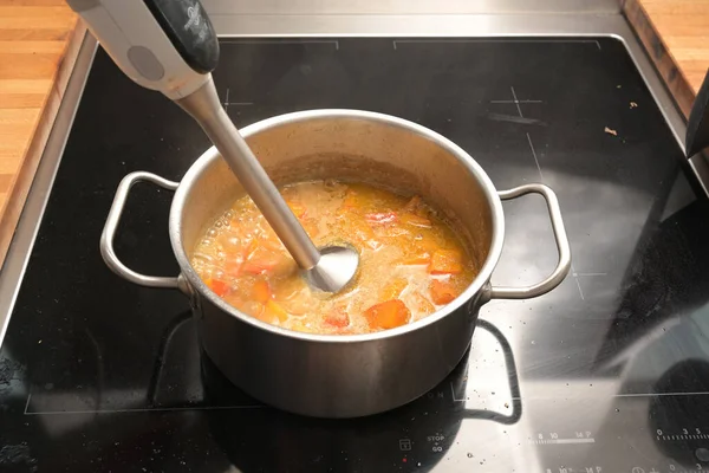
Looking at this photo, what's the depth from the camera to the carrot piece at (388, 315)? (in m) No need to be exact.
~0.85 m

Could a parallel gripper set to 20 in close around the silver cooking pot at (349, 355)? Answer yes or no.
yes

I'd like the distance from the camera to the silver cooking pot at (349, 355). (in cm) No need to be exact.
~75 cm

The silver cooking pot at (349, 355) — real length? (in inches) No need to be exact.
~13 in

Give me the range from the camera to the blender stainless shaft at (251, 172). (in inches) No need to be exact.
~30 in

